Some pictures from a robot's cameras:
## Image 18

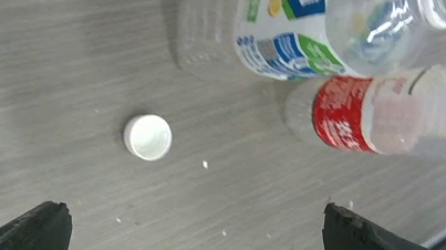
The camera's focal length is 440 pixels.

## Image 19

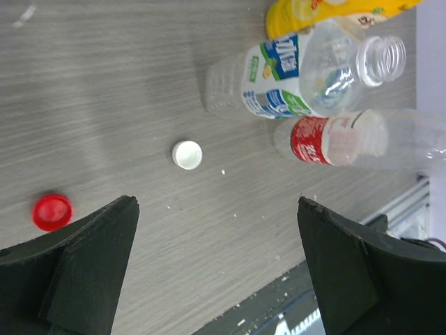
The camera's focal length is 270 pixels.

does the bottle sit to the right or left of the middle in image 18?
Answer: right
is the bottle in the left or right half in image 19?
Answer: right
